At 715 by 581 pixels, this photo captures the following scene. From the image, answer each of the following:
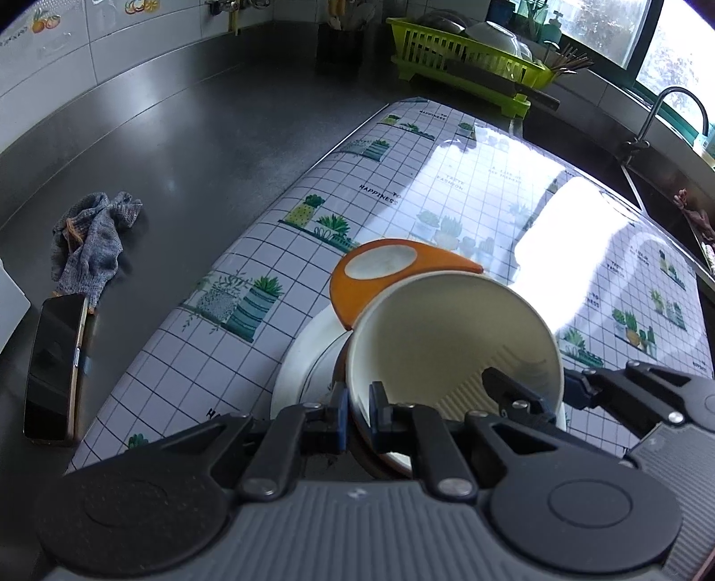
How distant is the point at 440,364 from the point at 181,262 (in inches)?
11.69

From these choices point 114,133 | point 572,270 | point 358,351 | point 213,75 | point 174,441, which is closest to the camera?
point 174,441

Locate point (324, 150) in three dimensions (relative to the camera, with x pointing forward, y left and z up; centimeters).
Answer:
(48.1, 5.2, 25.0)

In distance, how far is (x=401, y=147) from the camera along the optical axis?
1.483ft

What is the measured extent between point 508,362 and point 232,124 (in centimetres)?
59.5

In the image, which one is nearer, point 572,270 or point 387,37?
point 572,270

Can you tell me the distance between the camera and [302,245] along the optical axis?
316mm

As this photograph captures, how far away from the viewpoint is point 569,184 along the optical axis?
1.617 ft

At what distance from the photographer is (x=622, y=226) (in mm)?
469

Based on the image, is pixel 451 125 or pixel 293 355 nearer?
pixel 293 355

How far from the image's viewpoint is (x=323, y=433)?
97 millimetres

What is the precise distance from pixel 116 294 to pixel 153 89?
0.586 meters

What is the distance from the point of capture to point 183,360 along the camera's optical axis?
0.771ft

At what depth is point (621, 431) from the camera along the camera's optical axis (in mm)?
257

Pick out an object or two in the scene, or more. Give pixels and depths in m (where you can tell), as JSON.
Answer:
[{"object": "phone", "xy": [54, 367]}, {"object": "grey rag", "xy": [90, 242], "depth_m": 0.281}, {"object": "green dish rack", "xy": [422, 48], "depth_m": 0.655}, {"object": "checked mat", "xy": [447, 179], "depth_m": 0.433}, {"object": "cream bowl", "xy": [452, 340], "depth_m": 0.187}, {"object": "orange bowl", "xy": [393, 273], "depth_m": 0.182}]

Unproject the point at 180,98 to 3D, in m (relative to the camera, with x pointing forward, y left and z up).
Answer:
(0.581, 0.414, 0.494)

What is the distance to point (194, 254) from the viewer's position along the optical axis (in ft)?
1.119

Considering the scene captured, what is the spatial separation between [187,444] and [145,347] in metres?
0.212
